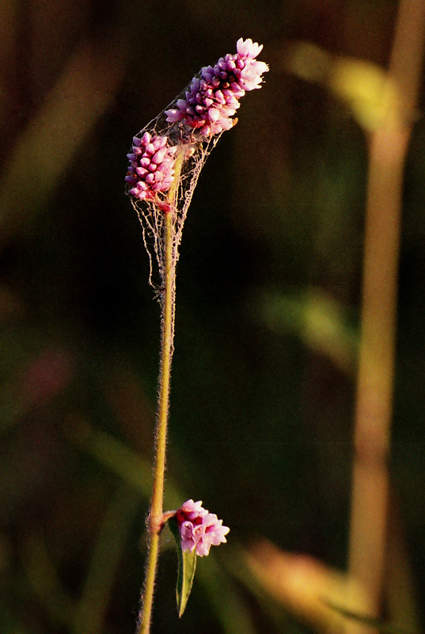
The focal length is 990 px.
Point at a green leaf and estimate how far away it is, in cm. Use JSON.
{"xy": [183, 569], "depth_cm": 18.2}
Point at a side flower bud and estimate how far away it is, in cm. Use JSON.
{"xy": [150, 166], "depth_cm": 18.2}
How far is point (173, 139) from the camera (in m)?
0.189
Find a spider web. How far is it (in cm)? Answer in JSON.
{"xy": [184, 192], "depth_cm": 21.3}
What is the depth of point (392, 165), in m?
0.265
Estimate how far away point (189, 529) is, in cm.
18.4
